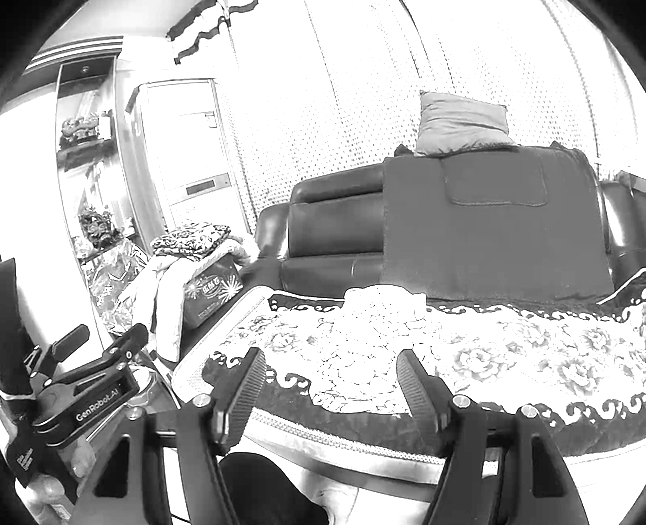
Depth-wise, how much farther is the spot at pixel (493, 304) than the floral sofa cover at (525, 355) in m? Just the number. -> 0.202
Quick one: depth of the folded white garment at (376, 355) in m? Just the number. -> 0.424
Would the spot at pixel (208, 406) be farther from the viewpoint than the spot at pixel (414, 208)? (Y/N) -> N
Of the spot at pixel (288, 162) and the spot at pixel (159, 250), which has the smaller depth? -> spot at pixel (159, 250)
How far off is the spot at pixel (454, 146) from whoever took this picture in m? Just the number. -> 0.703
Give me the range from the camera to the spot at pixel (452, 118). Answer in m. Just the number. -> 0.724
